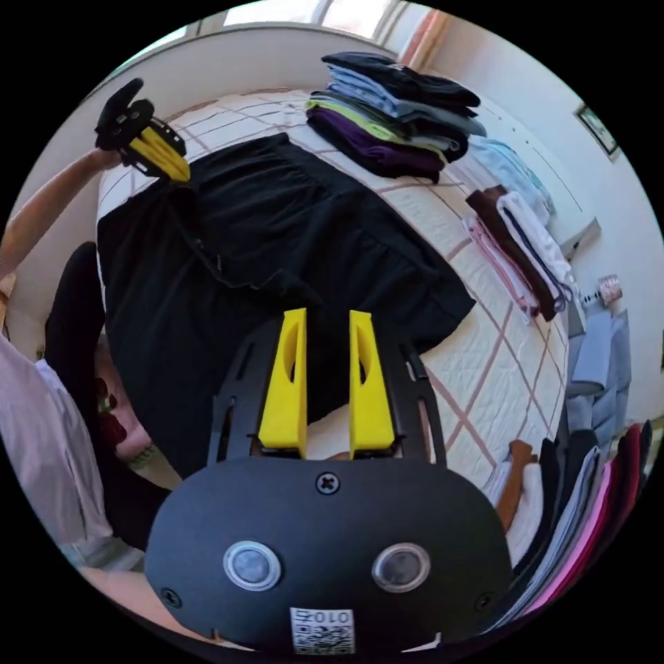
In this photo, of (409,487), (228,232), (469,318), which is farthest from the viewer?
(469,318)

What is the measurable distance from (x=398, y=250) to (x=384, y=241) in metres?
0.024

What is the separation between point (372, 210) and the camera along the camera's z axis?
0.246 meters

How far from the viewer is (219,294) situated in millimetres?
183

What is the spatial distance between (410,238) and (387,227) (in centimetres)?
3.8

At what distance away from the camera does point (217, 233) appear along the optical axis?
0.634 ft

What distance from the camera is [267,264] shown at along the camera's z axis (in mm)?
202

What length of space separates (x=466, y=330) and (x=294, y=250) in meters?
0.269

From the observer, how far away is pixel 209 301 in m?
0.178

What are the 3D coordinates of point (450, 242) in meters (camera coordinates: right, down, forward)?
(0.225, -0.181, 0.300)

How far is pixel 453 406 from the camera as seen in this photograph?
0.721ft

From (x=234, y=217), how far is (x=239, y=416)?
24.2cm

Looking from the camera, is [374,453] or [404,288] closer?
[374,453]

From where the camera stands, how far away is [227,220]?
19.7cm

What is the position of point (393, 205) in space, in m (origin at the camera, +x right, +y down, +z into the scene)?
(0.109, -0.234, 0.286)

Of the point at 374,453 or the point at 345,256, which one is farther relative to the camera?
the point at 345,256

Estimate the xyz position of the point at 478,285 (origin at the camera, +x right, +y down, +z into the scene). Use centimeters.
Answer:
(27.3, -9.8, 29.0)

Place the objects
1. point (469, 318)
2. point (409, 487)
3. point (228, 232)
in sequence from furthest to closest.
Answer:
point (469, 318) → point (228, 232) → point (409, 487)

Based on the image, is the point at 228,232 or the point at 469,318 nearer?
the point at 228,232

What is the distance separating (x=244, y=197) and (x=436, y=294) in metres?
0.290

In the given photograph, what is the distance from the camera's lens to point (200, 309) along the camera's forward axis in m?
0.174

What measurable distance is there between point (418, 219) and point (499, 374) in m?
0.308

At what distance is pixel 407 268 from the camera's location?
22.7 cm
